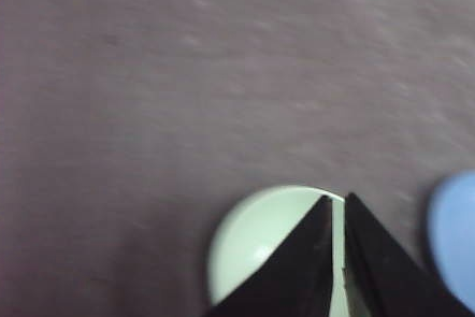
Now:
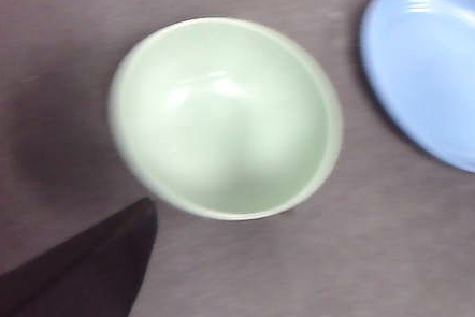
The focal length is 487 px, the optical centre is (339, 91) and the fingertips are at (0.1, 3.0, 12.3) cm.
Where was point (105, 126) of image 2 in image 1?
[197, 276]
